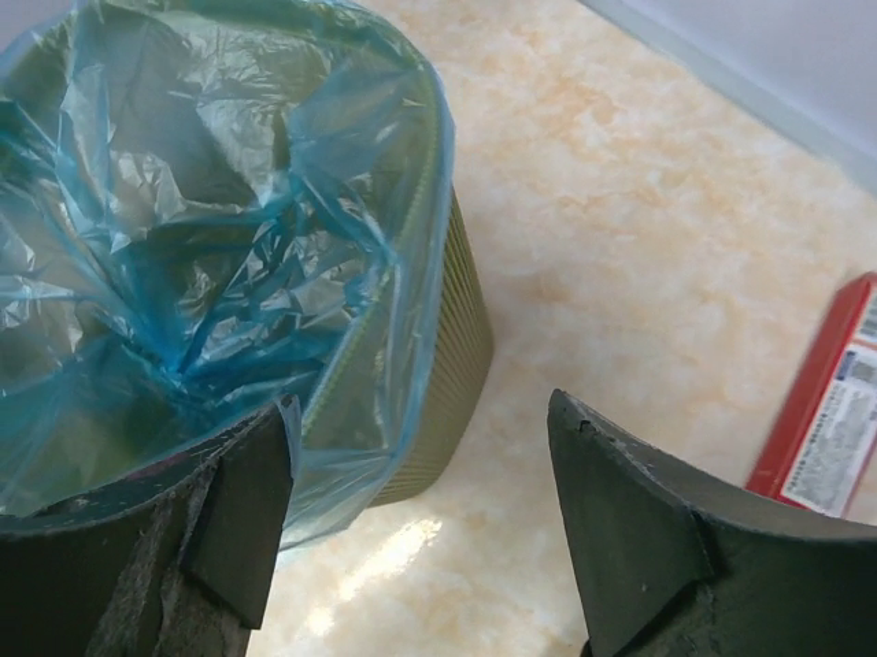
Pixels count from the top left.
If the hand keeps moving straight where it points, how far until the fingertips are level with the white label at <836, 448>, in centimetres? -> Roughly 8.7 cm ahead of the tips.
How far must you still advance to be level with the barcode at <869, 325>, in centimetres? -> Still 16.3 cm.
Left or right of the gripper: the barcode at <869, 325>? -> Pretty sure it's right.
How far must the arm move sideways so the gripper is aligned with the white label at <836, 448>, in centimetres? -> It comes to 26.8 cm to the right.
